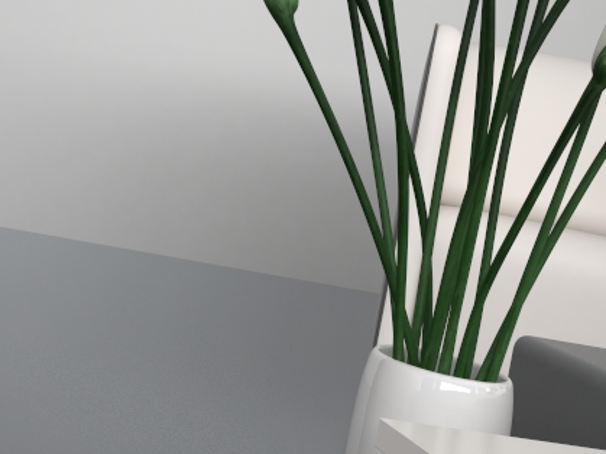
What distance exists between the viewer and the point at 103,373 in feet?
6.92

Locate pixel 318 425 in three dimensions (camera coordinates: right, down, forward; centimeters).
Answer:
(2, 31, 210)

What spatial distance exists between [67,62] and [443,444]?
308 cm

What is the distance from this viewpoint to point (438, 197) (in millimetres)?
980

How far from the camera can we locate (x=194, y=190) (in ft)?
12.5

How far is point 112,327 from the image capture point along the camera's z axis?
99.0 inches

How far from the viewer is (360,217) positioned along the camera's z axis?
398 centimetres

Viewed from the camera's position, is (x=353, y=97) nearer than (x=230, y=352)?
No

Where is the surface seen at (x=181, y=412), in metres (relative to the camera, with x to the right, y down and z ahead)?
(-0.19, 0.28, 1.98)

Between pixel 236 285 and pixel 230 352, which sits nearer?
pixel 230 352

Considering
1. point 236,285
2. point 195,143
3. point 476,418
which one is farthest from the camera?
point 195,143

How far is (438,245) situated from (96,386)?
569 mm

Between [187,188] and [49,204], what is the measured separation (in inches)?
16.2

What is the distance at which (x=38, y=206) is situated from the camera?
12.0 feet

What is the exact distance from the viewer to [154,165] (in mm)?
3745

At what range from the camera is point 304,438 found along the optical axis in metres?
2.00

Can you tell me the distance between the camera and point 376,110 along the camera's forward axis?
3.95 meters

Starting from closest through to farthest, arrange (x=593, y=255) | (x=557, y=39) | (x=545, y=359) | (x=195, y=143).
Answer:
(x=545, y=359)
(x=593, y=255)
(x=195, y=143)
(x=557, y=39)

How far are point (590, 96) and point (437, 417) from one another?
251 millimetres

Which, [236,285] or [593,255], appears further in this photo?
[236,285]

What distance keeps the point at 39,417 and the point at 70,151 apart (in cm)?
198

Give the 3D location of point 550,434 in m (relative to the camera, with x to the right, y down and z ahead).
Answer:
(0.20, 0.17, 1.14)

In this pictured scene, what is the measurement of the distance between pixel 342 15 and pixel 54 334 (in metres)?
1.85
